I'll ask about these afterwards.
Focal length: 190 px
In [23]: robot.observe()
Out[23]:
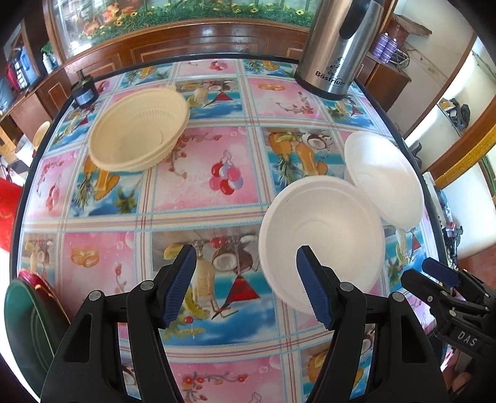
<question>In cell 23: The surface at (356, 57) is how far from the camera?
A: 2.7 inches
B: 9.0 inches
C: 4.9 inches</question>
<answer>B</answer>
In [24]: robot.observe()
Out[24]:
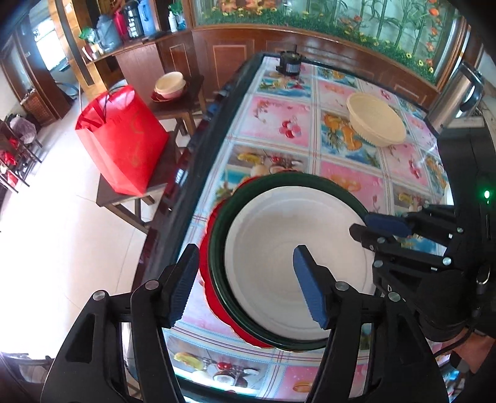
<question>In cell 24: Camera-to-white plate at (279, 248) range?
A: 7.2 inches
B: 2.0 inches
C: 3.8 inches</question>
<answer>A</answer>
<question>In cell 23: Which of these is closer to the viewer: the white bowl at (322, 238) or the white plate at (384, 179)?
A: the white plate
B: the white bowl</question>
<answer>B</answer>
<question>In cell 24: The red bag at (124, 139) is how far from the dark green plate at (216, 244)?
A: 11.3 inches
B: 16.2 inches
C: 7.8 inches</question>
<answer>B</answer>
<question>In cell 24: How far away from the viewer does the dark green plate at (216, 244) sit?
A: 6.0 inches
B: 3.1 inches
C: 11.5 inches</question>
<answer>A</answer>
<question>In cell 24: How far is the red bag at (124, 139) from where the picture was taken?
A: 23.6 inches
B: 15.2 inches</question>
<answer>B</answer>
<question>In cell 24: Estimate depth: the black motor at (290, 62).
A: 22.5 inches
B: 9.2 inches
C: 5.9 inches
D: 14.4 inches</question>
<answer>D</answer>
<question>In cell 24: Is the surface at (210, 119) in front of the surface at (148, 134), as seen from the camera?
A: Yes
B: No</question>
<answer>A</answer>
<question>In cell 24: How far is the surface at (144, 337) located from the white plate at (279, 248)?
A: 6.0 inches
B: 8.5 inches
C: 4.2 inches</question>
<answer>A</answer>
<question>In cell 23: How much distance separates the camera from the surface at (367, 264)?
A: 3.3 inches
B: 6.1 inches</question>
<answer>B</answer>
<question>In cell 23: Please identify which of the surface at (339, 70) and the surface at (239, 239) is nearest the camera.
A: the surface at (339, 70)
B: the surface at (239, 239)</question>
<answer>B</answer>
